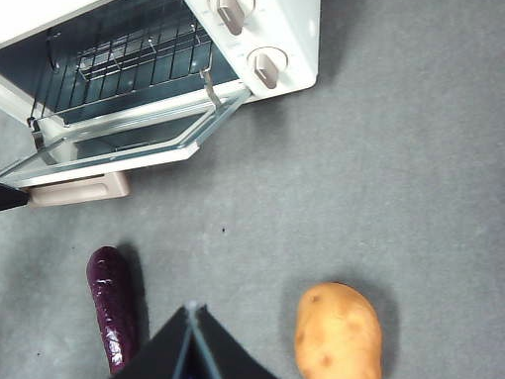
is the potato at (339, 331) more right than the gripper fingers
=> yes
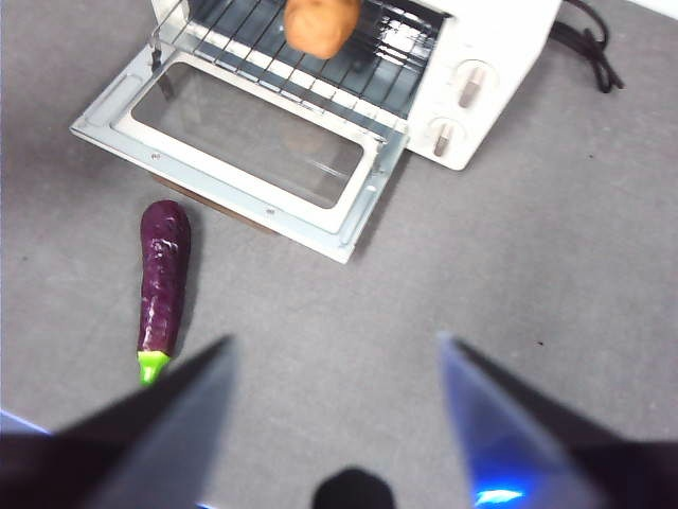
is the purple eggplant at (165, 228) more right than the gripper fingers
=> no
